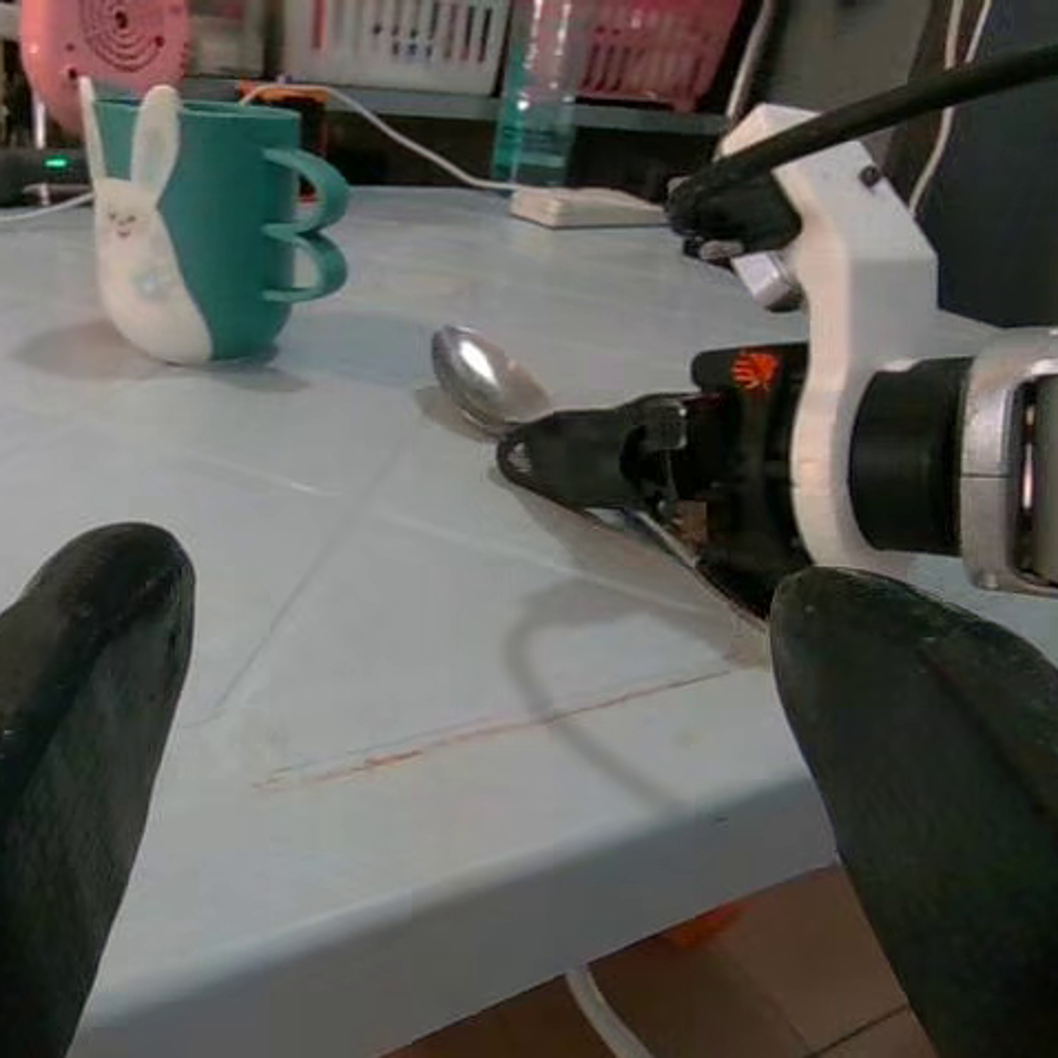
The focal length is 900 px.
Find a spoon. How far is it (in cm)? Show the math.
Position in the image: (488, 386)
Opposite edges: (457, 408), (508, 356)
Apparent size = √((508 - 457)² + (408 - 356)²) = 73 px
True size ≈ 2.9 cm
Depth = focal length × true size / apparent size = 900 × 2.9 / 73 = 35.8 cm
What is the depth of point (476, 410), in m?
0.343
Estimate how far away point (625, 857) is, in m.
0.172
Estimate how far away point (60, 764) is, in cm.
6.6
